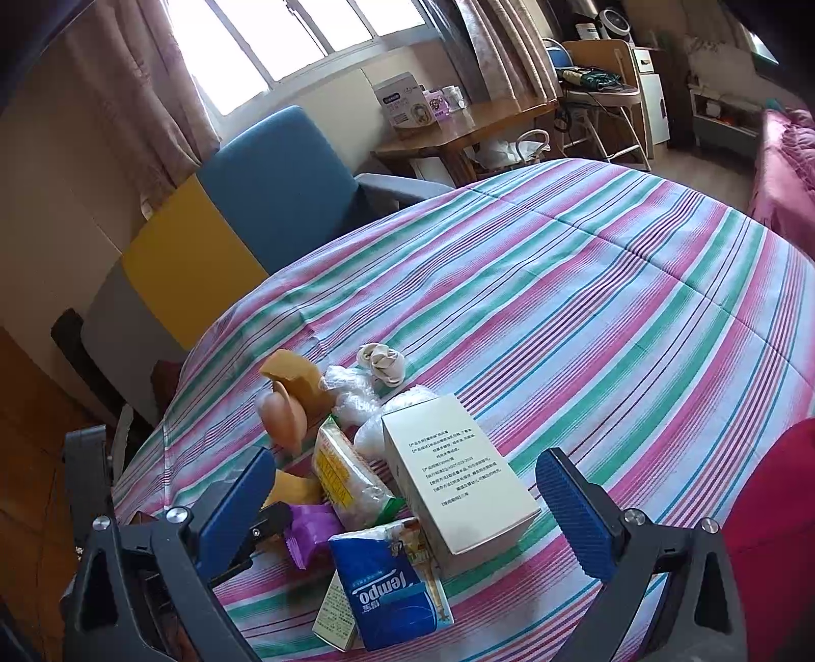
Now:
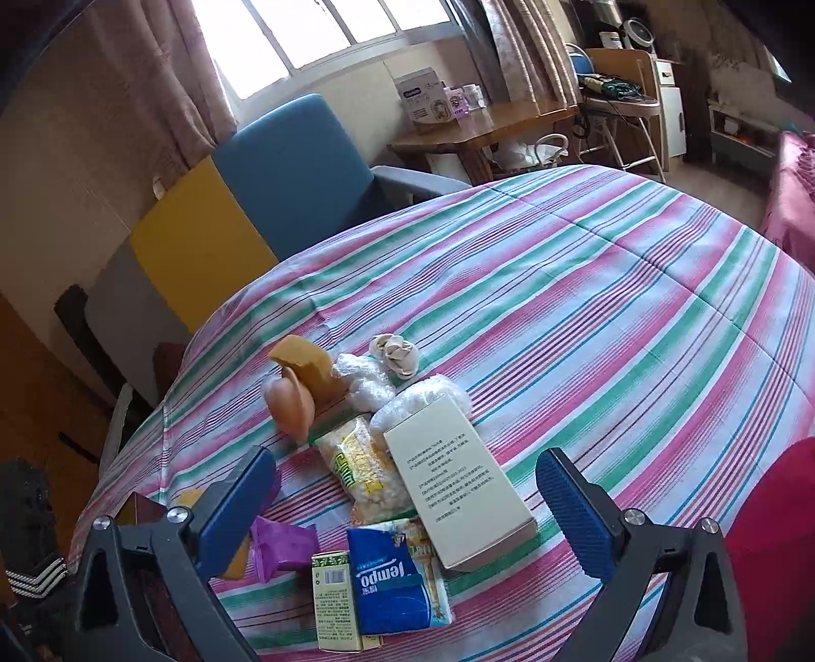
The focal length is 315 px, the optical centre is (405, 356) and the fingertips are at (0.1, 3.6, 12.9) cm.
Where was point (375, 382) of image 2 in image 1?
[360, 397]
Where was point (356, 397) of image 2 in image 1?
[342, 411]
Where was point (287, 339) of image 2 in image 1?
[277, 354]
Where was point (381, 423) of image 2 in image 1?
[364, 437]
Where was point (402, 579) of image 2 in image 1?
[405, 590]
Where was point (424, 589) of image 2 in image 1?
[427, 595]
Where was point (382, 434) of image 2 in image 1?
[367, 447]
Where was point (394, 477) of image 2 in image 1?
[382, 487]
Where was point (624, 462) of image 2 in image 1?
[614, 457]
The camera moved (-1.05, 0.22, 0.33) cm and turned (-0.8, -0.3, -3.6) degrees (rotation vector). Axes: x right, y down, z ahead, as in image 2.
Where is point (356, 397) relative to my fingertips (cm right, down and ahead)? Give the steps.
Match in image 1: (342, 411)
Lens distortion: too large to triangulate
Depth by eye ≈ 26.0 cm
Right of the camera = (x - centre x) · depth / focal length = (356 - 405) · 26.0 / 315 = -4.0 cm
Down from the camera = (y - centre y) · depth / focal length = (397 - 356) · 26.0 / 315 = 3.4 cm
From the fingertips = (right, down, depth) - fingertips = (-4.0, 3.4, 26.0) - (0.1, 3.6, 12.9) = (-4.1, -0.2, 13.1) cm
Is that point where the fingertips would close? no
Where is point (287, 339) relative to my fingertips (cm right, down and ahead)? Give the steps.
Match in image 1: (277, 354)
Lens distortion: small
With the camera's turn undone = (277, 354) rotated by (0.8, 0.3, 3.6) degrees = (279, 342)
Disparity in x = 279 - 287 = -8 px, too small to triangulate
Depth by eye ≈ 30.1 cm
Right of the camera ≈ -11.9 cm
Down from the camera ≈ -1.7 cm
From the fingertips = (right, down, depth) - fingertips = (-11.9, -1.7, 30.1) - (0.1, 3.6, 12.9) = (-12.0, -5.3, 17.2) cm
Is that point where the fingertips would close? no
